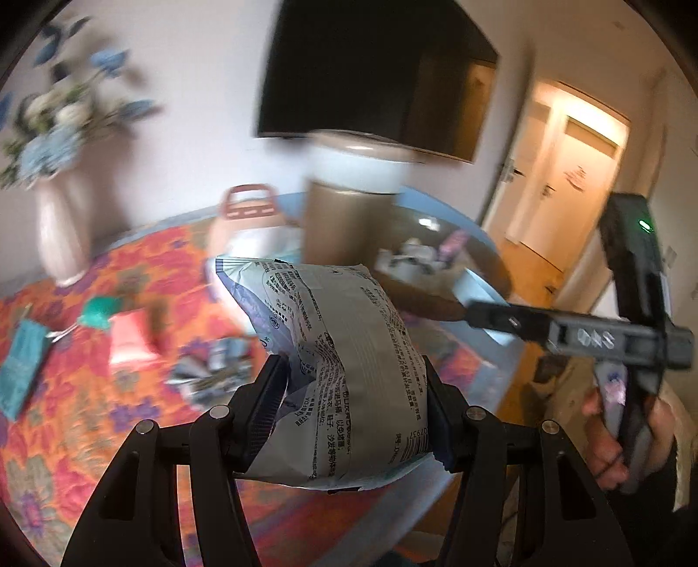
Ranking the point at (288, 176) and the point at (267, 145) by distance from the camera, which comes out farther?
The point at (288, 176)
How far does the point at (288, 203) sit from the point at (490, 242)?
0.452 meters
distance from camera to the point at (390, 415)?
0.075 meters
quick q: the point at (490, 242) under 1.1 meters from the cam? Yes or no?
Yes
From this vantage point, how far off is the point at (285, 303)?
0.104 meters
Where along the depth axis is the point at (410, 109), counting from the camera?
0.555 meters
